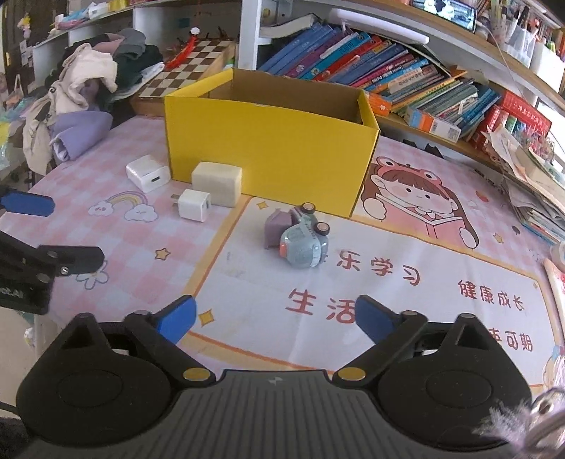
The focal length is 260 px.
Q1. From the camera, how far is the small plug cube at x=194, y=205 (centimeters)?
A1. 26.8 cm

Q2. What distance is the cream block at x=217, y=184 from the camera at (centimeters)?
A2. 28.5 cm

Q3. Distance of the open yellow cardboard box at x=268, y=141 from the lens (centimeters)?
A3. 26.5 cm

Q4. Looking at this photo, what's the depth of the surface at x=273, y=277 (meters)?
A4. 0.242 m

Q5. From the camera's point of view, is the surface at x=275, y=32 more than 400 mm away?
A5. yes

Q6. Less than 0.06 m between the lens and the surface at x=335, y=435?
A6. yes

